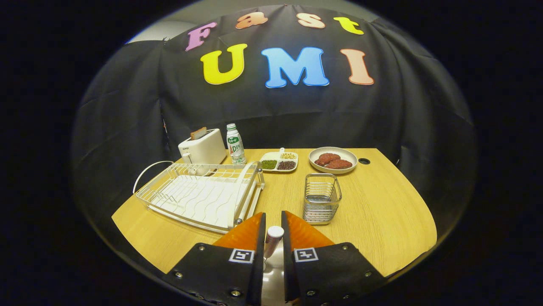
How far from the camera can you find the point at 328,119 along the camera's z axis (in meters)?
0.700

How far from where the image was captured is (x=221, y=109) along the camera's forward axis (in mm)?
732

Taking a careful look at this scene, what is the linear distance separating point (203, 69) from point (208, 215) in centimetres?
89.9

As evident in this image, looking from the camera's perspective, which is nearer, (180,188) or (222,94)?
(180,188)

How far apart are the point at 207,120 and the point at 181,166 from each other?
0.416m

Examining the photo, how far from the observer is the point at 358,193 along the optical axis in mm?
346

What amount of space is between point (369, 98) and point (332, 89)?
239 millimetres

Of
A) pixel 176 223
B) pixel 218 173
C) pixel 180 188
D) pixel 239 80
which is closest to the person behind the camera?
pixel 176 223

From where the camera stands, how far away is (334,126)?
28.10 inches

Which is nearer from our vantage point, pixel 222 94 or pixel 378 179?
pixel 378 179

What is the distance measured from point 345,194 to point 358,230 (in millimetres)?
146

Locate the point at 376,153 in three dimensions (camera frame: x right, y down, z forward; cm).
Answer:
(51.7, -2.9, 57.1)

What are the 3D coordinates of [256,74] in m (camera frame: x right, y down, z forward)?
(-0.105, -0.521, 0.619)

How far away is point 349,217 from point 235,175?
16.26 inches

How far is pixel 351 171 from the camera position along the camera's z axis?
18.18 inches

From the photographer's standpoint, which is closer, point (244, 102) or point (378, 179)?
point (378, 179)

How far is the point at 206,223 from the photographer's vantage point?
23.3 centimetres

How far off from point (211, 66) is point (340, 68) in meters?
0.755

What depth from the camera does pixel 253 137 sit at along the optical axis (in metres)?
0.800

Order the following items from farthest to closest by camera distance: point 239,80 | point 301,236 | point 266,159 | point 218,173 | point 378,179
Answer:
point 239,80, point 266,159, point 218,173, point 378,179, point 301,236

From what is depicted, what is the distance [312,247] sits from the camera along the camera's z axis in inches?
2.86

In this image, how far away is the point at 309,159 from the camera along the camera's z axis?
53.2 cm

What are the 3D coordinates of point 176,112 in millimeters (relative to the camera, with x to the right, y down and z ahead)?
(-699, -373, 745)
